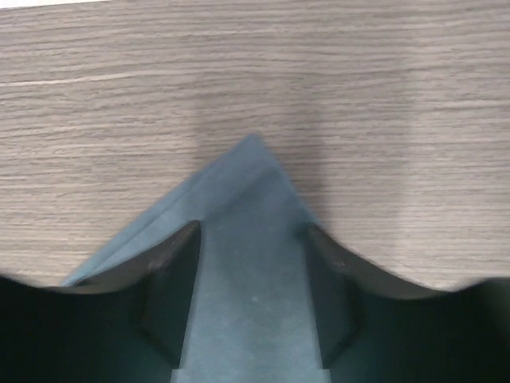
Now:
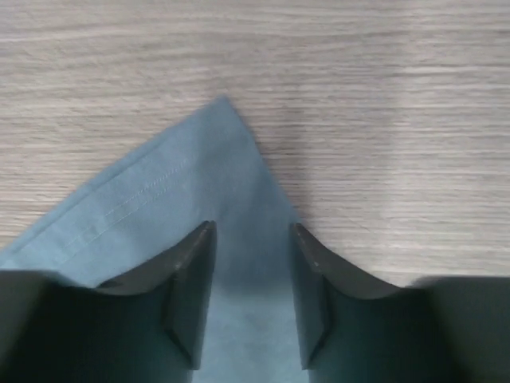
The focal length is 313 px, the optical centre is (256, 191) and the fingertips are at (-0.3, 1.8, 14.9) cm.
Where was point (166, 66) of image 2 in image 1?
[200, 105]
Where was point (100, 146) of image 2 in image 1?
[133, 185]
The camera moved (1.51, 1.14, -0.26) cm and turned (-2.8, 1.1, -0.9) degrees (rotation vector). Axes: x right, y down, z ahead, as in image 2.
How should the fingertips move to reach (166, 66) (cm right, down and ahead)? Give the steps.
Match in image 1: (200, 105)
Lens distortion: small
With the camera's turn undone = (200, 105) rotated by (2.8, -1.1, 0.9) degrees = (194, 87)
Shift in x = 194 - 166 = 28 px
Pixels from centre = 194 - 256 = -62 px
Depth = (focal length * move right - pixels from centre * move ahead) / shift = (313 * 1.51 - (-62) * (-0.26)) / 28 = (472.63 - 16.12) / 28 = 456.51 / 28 = 16.3 cm
Right of the camera = (x - centre x) * depth / focal length = (166 - 256) * 16.3 / 313 = -4.7 cm
Down from the camera = (y - centre y) * depth / focal length = (66 - 191) * 16.3 / 313 = -6.5 cm
Offset = (right, down, depth) - fingertips = (-4.7, -6.5, 16.3) - (-0.3, 1.8, 14.9) = (-4.4, -8.3, 1.4) cm
Between the fingers? no
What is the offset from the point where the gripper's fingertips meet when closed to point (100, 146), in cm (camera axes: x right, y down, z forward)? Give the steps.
Match in image 1: (133, 185)
Lens distortion: small
With the camera's turn undone = (133, 185) rotated by (2.8, -1.1, 0.9) degrees = (126, 168)
Shift in x = 126 - 100 = 26 px
Pixels from centre = 126 - 256 = -130 px
Depth = (focal length * move right - pixels from centre * move ahead) / shift = (313 * 1.51 - (-130) * (-0.26)) / 26 = (472.63 - 33.8) / 26 = 438.83 / 26 = 16.9 cm
Right of the camera = (x - centre x) * depth / focal length = (100 - 256) * 16.9 / 313 = -8.4 cm
Down from the camera = (y - centre y) * depth / focal length = (146 - 191) * 16.9 / 313 = -2.4 cm
Offset = (right, down, depth) - fingertips = (-8.4, -2.4, 16.9) - (-0.3, 1.8, 14.9) = (-8.1, -4.2, 2.0) cm
Between the fingers? no
